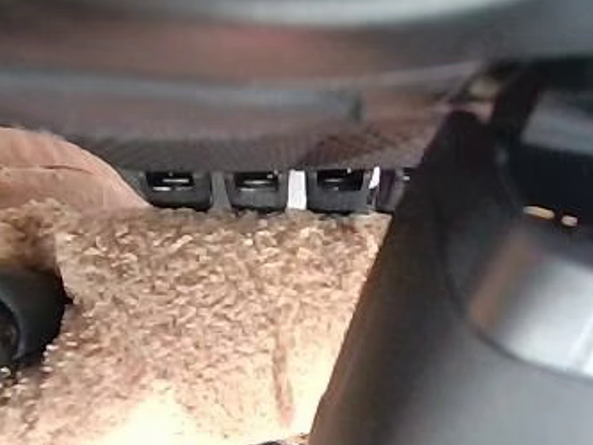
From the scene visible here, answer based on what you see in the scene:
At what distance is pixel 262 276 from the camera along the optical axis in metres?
0.099

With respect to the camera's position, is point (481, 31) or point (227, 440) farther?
point (227, 440)

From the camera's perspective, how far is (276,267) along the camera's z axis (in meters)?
0.100

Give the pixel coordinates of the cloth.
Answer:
(162, 344)

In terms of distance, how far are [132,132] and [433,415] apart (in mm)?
50

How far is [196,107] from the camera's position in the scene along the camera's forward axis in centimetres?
6.4

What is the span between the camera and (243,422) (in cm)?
9.9

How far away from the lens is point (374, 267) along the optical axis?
0.204 ft

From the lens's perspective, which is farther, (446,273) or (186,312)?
(186,312)

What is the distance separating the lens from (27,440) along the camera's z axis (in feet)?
0.306

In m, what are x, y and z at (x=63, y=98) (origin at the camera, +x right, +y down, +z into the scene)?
(-0.027, -0.014, 0.064)

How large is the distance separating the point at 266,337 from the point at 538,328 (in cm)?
5.8

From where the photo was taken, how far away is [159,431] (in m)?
0.097

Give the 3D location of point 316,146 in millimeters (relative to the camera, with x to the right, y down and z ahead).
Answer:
(3, -10, 78)

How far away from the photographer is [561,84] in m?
0.055

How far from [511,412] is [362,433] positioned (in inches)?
0.66
